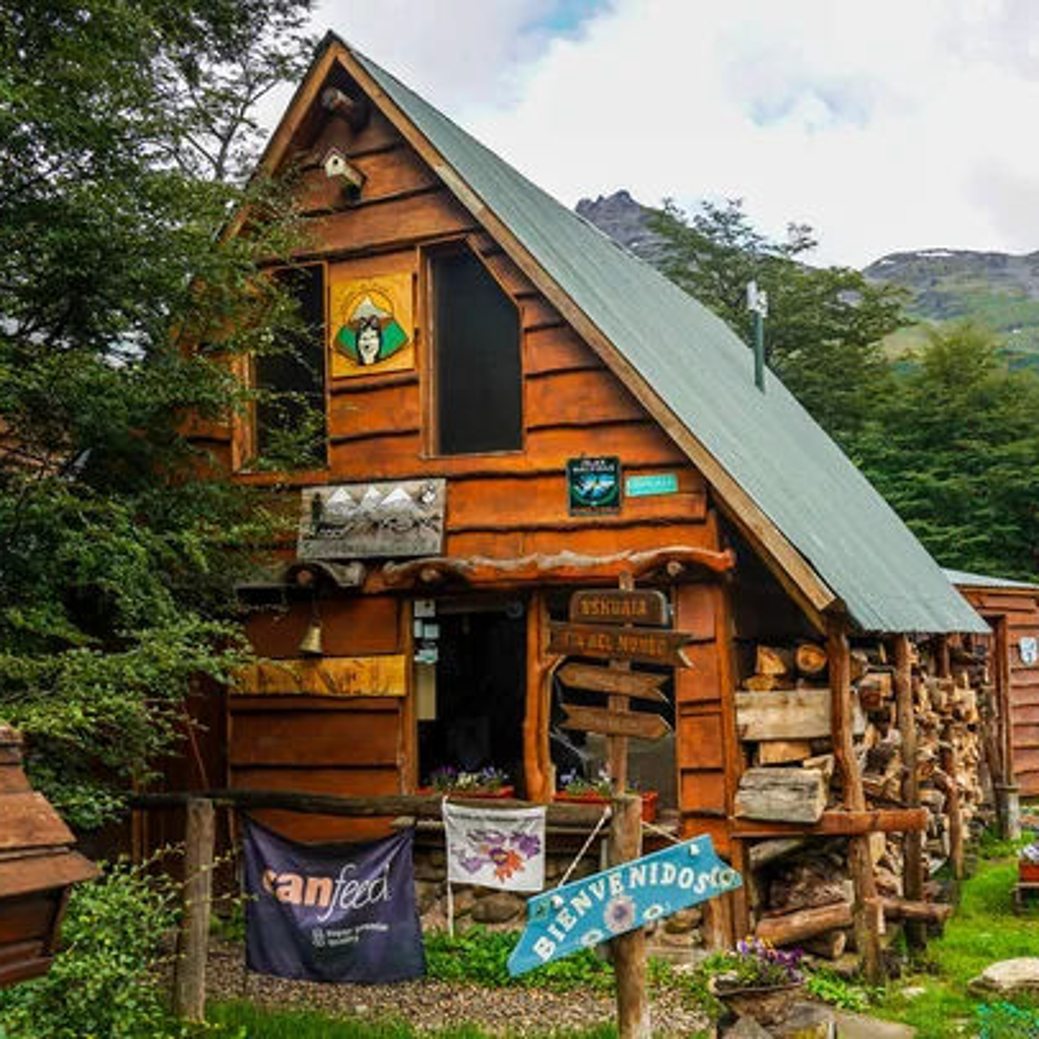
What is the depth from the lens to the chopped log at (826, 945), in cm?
967.2
